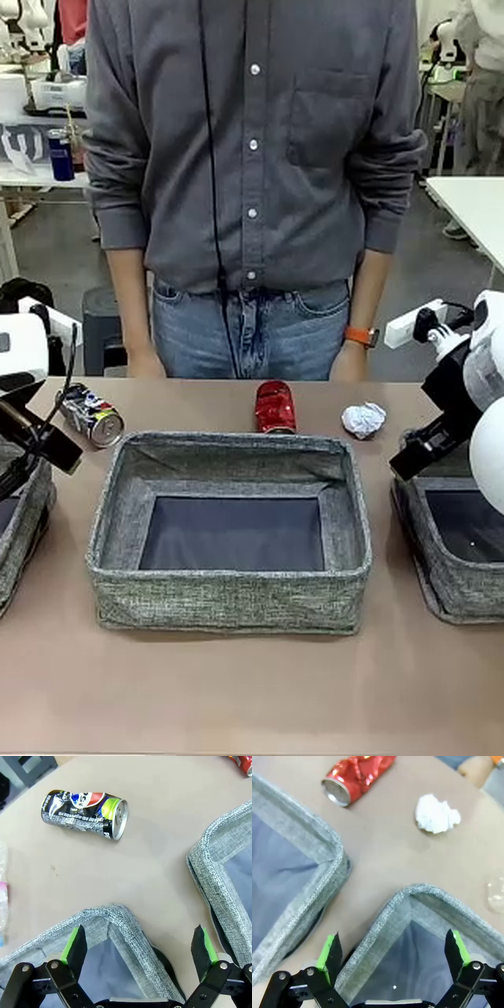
Input: closest to cam between the spot at (11,785) and the spot at (142,884)?
Output: the spot at (142,884)
Input: Quick one: depth of the spot at (131,831)? Measure in inches. A rough figure will do. Write numbers in words.
Output: ten inches
Input: Find the distance between the spot at (221,859) and the camera. Measure in inches. A rough figure will do. Write numbers in words.
Output: nine inches
